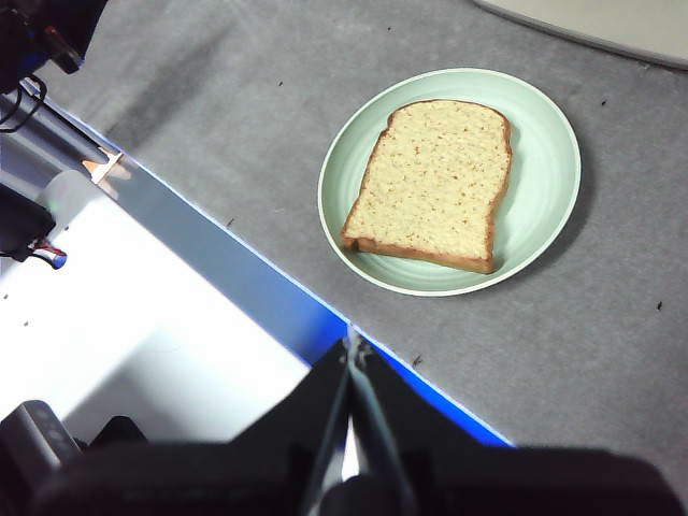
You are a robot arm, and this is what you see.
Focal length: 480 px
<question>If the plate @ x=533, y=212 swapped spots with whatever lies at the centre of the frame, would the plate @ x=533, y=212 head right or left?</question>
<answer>Left.</answer>
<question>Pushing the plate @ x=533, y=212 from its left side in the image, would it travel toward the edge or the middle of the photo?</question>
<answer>The edge.</answer>
